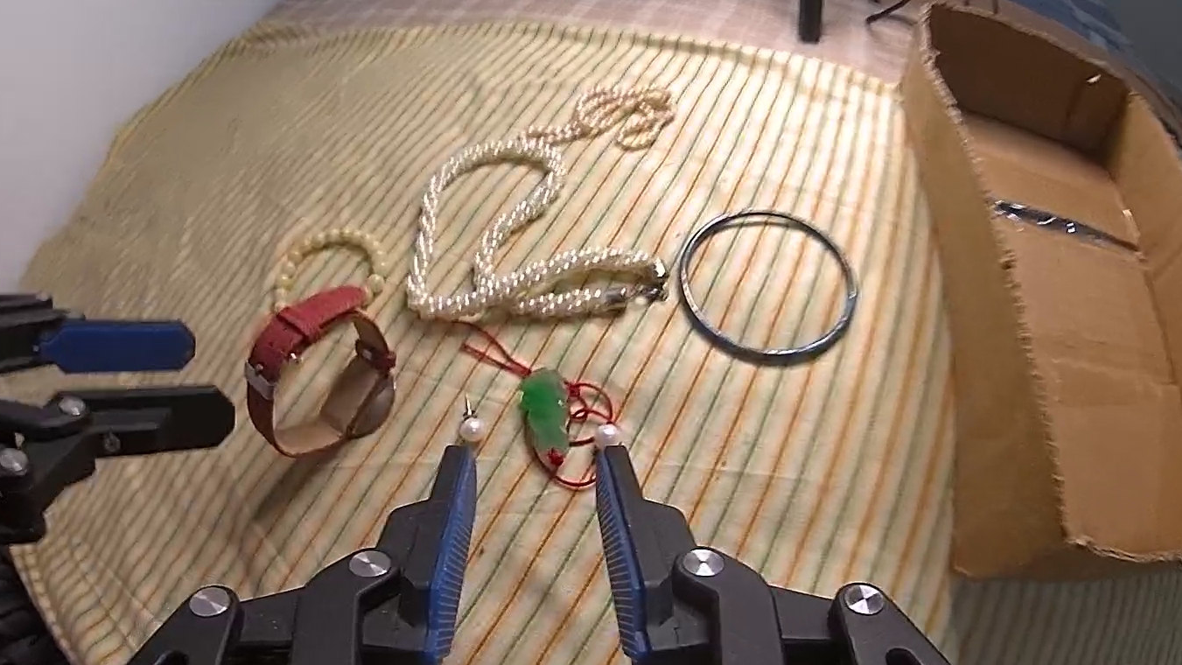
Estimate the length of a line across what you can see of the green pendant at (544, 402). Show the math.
Actual size ≈ 2.8 cm
Edge pixels: (544, 368), (544, 452)
Size in the image = 452 − 368 = 84 px
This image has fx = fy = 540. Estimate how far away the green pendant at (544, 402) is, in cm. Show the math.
Distance = focal length × actual size / size in the image = 540 × 2.8 / 84 = 18.0 cm
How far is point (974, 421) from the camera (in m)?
0.13
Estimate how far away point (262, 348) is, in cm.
15.9
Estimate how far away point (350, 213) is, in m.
0.26
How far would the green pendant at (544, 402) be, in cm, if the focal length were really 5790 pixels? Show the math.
Distance = focal length × actual size / size in the image = 5790 × 2.8 / 84 = 193.0 cm
